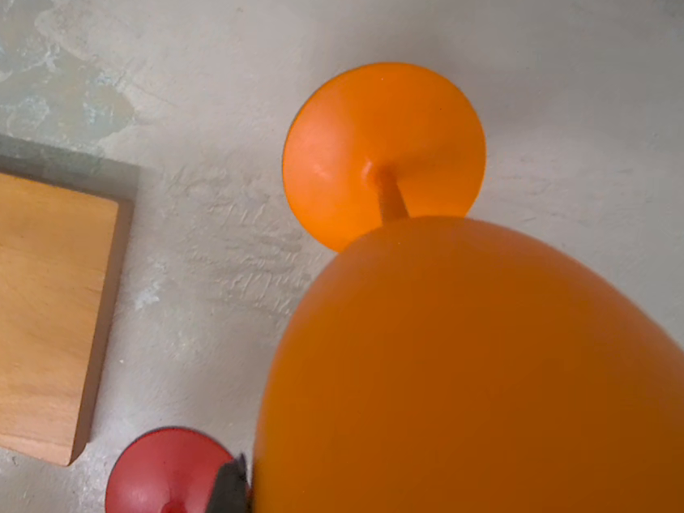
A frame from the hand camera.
What depth does the camera see the spot at (90,36) at?
A: 17.3 inches B: 5.5 inches C: 9.7 inches
C: 9.7 inches
Depth to the spot at (8,122), please.
A: 1.0 inches B: 4.6 inches C: 2.2 inches D: 9.9 inches
D: 9.9 inches
For this image, determine the depth of the spot at (135,392).
A: 10.5 inches B: 3.1 inches C: 7.0 inches D: 4.7 inches
A: 10.5 inches
Find the depth of the spot at (216,428).
A: 3.5 inches B: 18.5 inches C: 6.1 inches D: 10.7 inches
D: 10.7 inches
So is the spot at (559,203) further from the camera than 5.3 inches, would you say?
A: Yes B: No
A: Yes
